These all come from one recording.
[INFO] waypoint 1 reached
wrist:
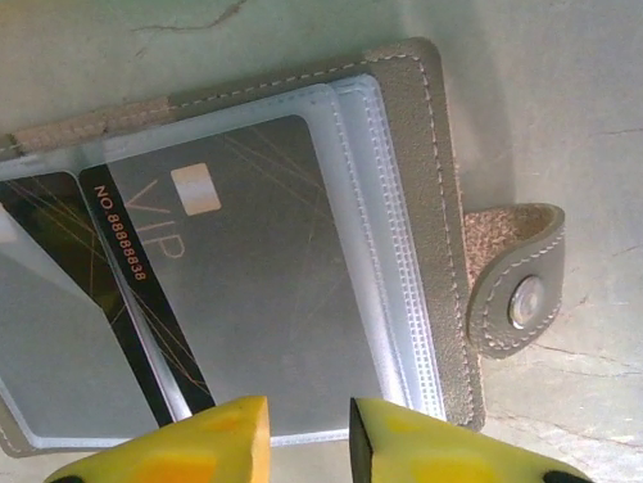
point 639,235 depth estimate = 11.4 cm.
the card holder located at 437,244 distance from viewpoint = 11.6 cm.
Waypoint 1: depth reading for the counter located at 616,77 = 10.1 cm.
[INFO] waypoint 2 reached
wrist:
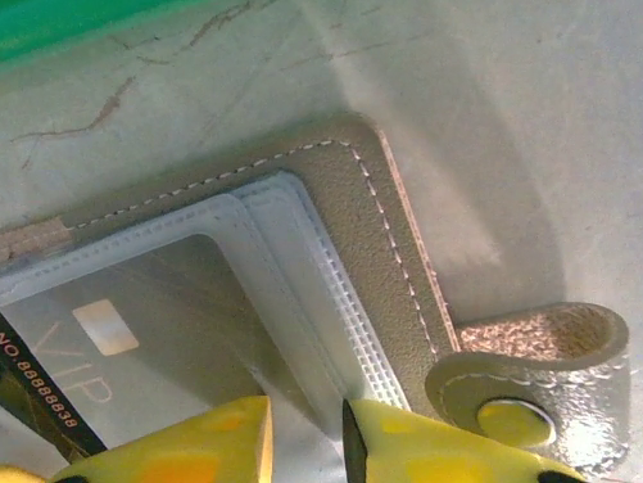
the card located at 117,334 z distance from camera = 8.8 cm.
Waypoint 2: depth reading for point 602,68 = 6.3 cm.
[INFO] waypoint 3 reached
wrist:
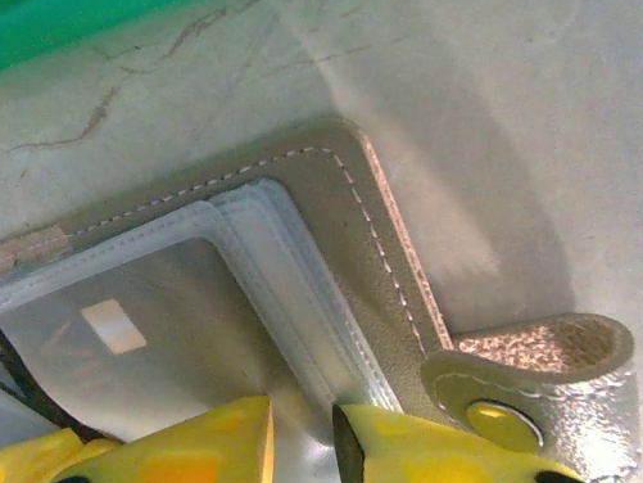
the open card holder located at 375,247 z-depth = 7.4 cm.
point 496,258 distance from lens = 7.4 cm.
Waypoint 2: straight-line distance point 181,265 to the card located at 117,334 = 2.1 cm.
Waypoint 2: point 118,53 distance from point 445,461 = 7.7 cm.
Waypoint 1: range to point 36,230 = 12.3 cm.
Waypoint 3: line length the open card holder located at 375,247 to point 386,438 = 2.8 cm.
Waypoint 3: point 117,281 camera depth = 8.4 cm.
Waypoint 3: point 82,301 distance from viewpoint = 8.7 cm.
